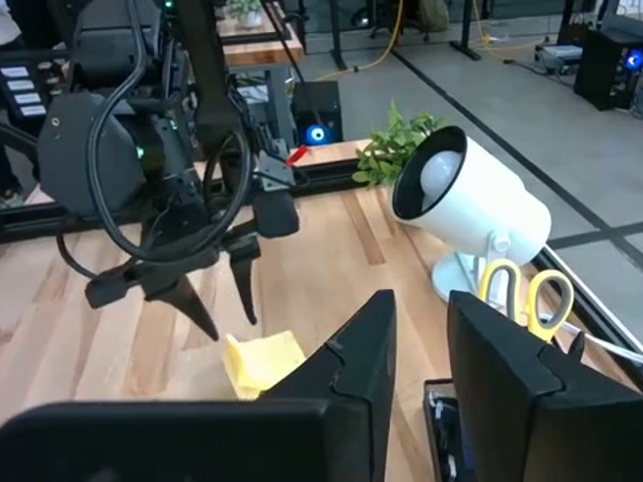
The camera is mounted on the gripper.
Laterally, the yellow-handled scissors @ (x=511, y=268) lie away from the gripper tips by 85 millimeters to the right.
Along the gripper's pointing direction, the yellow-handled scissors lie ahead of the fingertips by 214 millimeters.
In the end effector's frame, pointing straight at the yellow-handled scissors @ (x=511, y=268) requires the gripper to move down.
